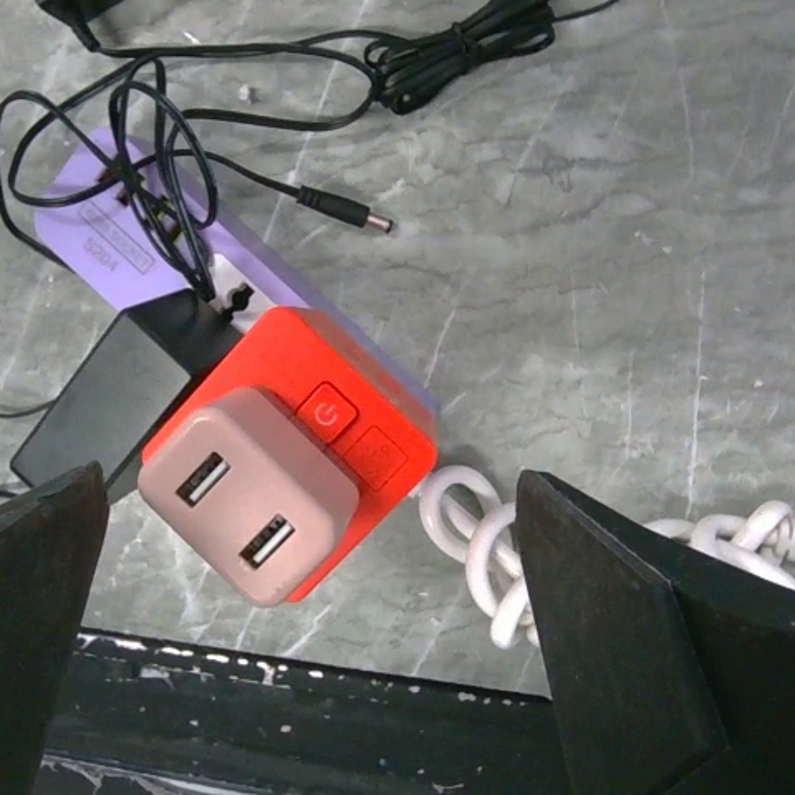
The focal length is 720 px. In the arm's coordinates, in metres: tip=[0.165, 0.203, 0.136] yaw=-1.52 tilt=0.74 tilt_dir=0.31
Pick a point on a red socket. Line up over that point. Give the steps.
Red socket: at (361, 423)
Where the gripper would land: (311, 484)
Gap right in the image ≈ 0.004 m
Gap up in the image ≈ 0.007 m
Image right, in the arm's axes = (cos(yaw), sin(yaw)) = (cos(-1.52), sin(-1.52)) = (0.051, -0.999)
Image up, in the arm's axes = (-sin(yaw), cos(yaw)) = (0.999, 0.051)
Move = gap right × image right + gap up × image up = 0.004 × (0.051, -0.999) + 0.007 × (0.999, 0.051) = (0.007, -0.004) m
New position = tip + move = (0.165, 0.203) + (0.007, -0.004) = (0.172, 0.199) m
Distance to move = √(0.007² + (-0.004)²) = 0.008 m
Lined up to begin with (within 0.02 m)? 0.008 < 0.02, so yes
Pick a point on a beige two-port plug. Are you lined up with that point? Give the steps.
Beige two-port plug: at (245, 517)
Where the gripper would land: (311, 484)
Gap right in the image ≈ -0.012 m
Gap up in the image ≈ -0.006 m
Image right, in the arm's axes = (cos(yaw), sin(yaw)) = (cos(-1.52), sin(-1.52)) = (0.051, -0.999)
Image up, in the arm's axes = (-sin(yaw), cos(yaw)) = (0.999, 0.051)
Move = gap right × image right + gap up × image up = -0.012 × (0.051, -0.999) + (-0.006) × (0.999, 0.051) = (-0.007, 0.012) m
New position = tip + move = (0.165, 0.203) + (-0.007, 0.012) = (0.158, 0.215) m
Distance to move = √((-0.007)² + 0.012²) = 0.014 m
Lined up (within 0.02 m)? 0.014 < 0.02, so yes
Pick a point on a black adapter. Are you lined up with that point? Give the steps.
Black adapter: at (101, 423)
Where the gripper would land: (311, 484)
Gap right in the image ≈ -0.077 m
Gap up in the image ≈ 0.000 m
Image right, in the arm's axes = (cos(yaw), sin(yaw)) = (cos(-1.52), sin(-1.52)) = (0.051, -0.999)
Image up, in the arm's axes = (-sin(yaw), cos(yaw)) = (0.999, 0.051)
Move = gap right × image right + gap up × image up = -0.077 × (0.051, -0.999) + 0.000 × (0.999, 0.051) = (-0.004, 0.077) m
New position = tip + move = (0.165, 0.203) + (-0.004, 0.077) = (0.161, 0.280) m
Distance to move = √((-0.004)² + 0.077²) = 0.077 m
Lined up (within 0.02 m)? 0.077 ≥ 0.02, so no
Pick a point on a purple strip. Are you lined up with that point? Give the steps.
Purple strip: at (105, 240)
Where the gripper would land: (311, 484)
Gap right in the image ≈ -0.100 m
Gap up in the image ≈ 0.055 m
Image right, in the arm's axes = (cos(yaw), sin(yaw)) = (cos(-1.52), sin(-1.52)) = (0.051, -0.999)
Image up, in the arm's axes = (-sin(yaw), cos(yaw)) = (0.999, 0.051)
Move = gap right × image right + gap up × image up = -0.100 × (0.051, -0.999) + 0.055 × (0.999, 0.051) = (0.050, 0.103) m
New position = tip + move = (0.165, 0.203) + (0.050, 0.103) = (0.215, 0.306) m
Distance to move = √(0.050² + 0.103²) = 0.114 m
Lined up (within 0.02 m)? 0.114 ≥ 0.02, so no
